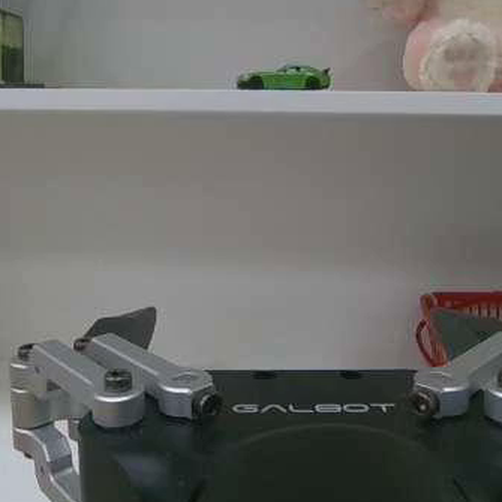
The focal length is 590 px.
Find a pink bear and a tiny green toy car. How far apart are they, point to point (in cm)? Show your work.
Pink bear: pixel (487, 3), depth ≈ 56.1 cm
Tiny green toy car: pixel (289, 77), depth ≈ 50.7 cm
Gap across the image ≈ 20.8 cm
Depth gap = 56.1 - 50.7 = 5.4 cm
Total distance = √(gap across the image² + depth gap²) = √(20.8² + 5.4²) = 21.5 cm
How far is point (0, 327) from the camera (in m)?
0.785
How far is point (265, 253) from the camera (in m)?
0.747
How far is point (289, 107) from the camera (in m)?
0.490
